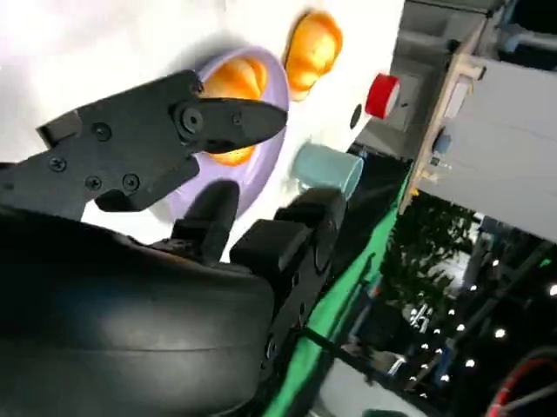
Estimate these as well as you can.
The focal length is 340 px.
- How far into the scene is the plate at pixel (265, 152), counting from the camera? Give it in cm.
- 42.9 centimeters
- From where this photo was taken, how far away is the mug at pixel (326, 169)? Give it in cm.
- 54.1 centimeters
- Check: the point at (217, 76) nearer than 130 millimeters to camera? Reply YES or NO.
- NO
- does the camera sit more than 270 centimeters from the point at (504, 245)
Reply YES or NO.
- YES
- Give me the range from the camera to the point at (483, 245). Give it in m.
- 4.770 meters
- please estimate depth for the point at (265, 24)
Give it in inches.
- 13.8 inches
